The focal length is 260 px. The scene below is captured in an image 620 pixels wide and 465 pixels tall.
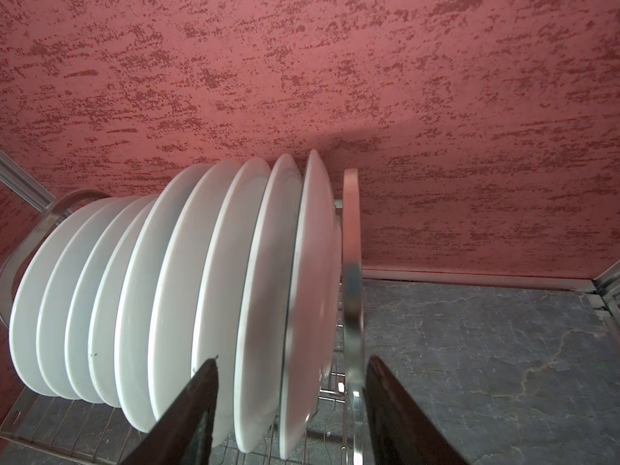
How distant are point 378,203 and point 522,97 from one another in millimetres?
218

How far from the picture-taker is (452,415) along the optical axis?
44.7 centimetres

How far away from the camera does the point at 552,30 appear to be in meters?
0.272

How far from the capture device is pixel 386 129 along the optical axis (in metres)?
0.363

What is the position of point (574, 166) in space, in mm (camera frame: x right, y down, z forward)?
(353, -84, 385)

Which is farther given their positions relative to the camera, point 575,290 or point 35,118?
point 575,290

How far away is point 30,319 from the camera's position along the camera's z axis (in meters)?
0.163

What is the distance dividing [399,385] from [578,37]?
1.227 ft

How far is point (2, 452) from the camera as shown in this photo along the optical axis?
48.9cm

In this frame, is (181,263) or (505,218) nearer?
(181,263)

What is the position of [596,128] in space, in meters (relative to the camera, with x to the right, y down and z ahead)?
(0.341, -0.116, 0.343)

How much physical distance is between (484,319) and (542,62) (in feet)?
1.330

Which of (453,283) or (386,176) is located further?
(453,283)

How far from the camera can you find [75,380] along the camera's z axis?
159mm

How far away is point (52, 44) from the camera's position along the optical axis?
1.040 ft

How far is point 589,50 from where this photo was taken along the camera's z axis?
11.15 inches

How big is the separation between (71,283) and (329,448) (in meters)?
0.449
